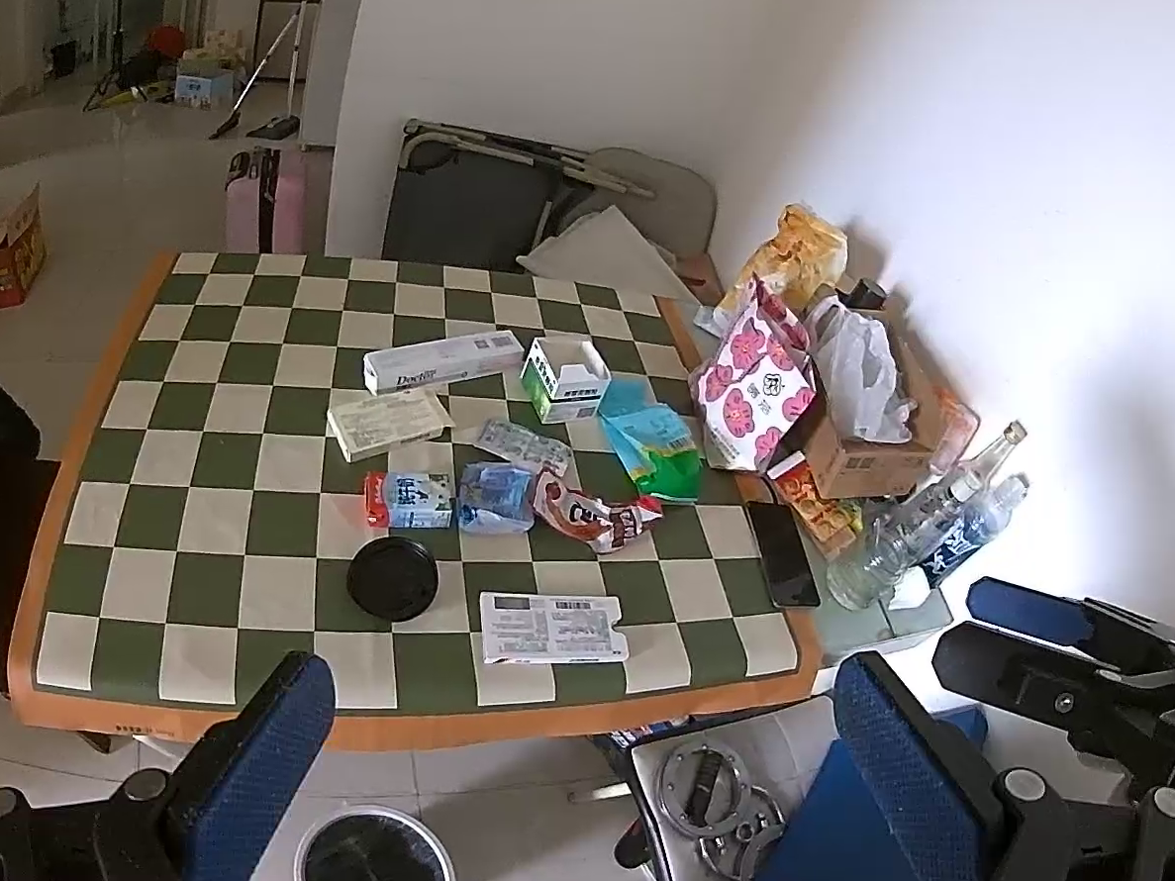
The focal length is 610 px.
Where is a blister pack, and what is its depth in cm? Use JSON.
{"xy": [525, 440], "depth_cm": 71.8}
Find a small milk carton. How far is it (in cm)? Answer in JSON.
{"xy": [406, 500], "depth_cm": 57.8}
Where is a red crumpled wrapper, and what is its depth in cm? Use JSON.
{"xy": [597, 515], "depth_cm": 67.7}
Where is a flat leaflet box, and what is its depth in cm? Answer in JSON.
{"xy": [386, 426], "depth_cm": 66.0}
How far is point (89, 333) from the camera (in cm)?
138.1
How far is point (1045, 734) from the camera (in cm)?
58.5
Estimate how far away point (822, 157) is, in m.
1.036
